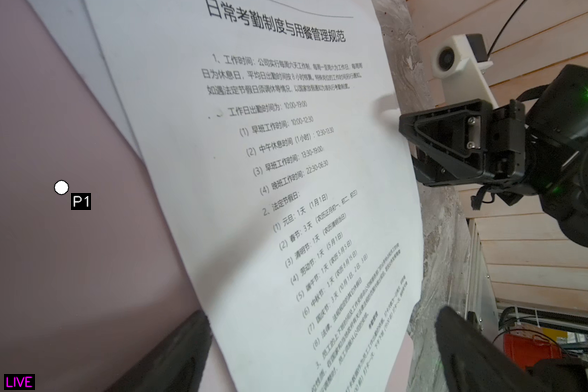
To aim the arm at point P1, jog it 3.0 in to the left and 2.2 in up.
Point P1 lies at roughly 2.8 in from the camera.
